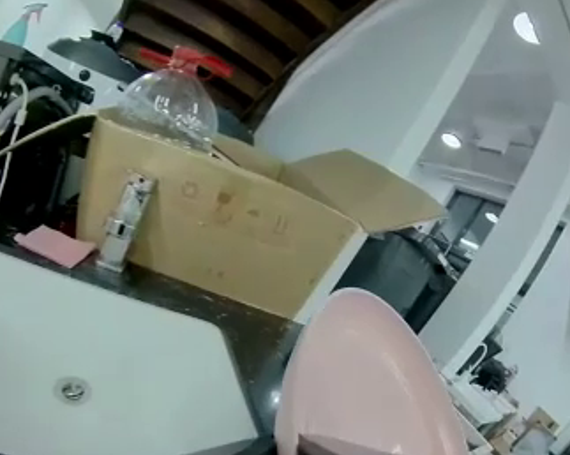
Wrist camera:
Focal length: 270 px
The spot at (279, 221) sits 21 in from the camera.
The spot at (440, 341) appears at a camera distance of 47 in.
The distance of the spot at (318, 66) from the spot at (143, 450) is about 91 in.
The spot at (318, 66) sits deeper in the scene than the spot at (143, 450), by 71 in.
The distance of the spot at (392, 205) from the spot at (244, 348) is about 20 in.
From where the picture was taken, the spot at (392, 205) is about 27 in away.
The spot at (417, 261) sits 46 in from the camera.
Looking through the camera, the spot at (244, 348) is about 16 in away.
